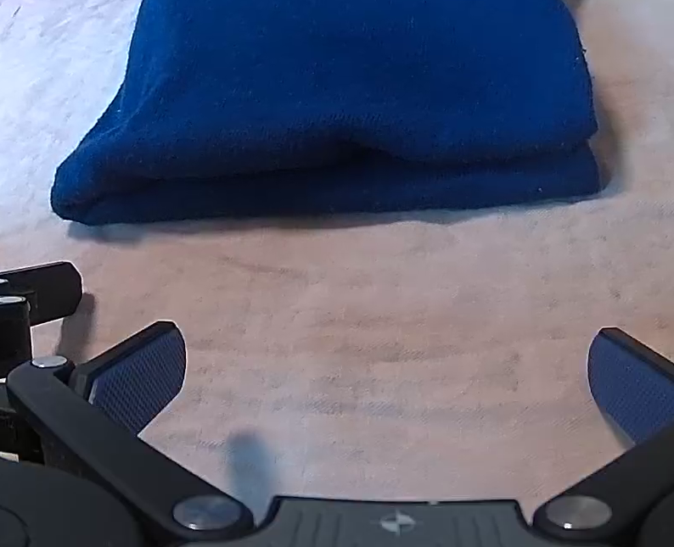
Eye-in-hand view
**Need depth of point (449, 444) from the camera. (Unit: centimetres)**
15.0 centimetres

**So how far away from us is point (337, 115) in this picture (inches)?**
7.7 inches

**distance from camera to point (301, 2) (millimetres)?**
224 millimetres

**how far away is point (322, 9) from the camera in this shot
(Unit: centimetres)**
22.0 centimetres

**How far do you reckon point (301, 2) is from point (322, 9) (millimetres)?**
11 millimetres

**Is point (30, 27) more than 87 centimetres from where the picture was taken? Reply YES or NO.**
NO

